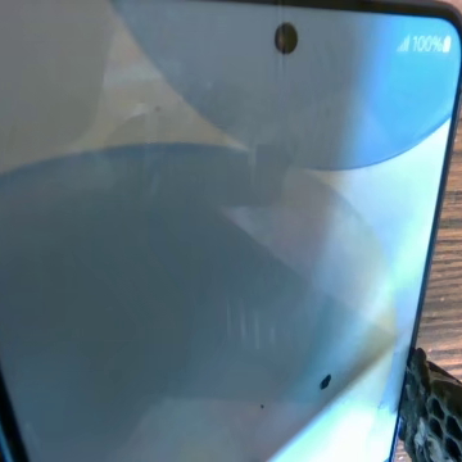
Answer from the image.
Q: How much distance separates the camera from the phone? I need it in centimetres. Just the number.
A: 6.7
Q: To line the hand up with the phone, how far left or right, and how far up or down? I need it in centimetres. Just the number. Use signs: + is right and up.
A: -1.4, 5.4
